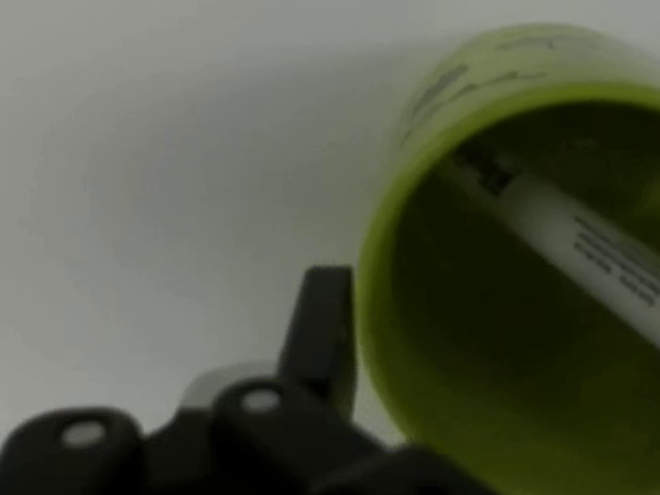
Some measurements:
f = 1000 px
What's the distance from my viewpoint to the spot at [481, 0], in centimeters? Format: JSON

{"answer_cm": 25.5}

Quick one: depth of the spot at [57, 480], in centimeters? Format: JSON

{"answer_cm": 10.5}

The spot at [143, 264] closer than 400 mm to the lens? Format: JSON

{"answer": true}

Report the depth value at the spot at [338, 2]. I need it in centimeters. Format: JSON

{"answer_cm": 25.9}

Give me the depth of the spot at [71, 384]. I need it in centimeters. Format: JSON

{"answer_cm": 30.7}

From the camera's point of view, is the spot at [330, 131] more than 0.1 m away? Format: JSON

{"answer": true}

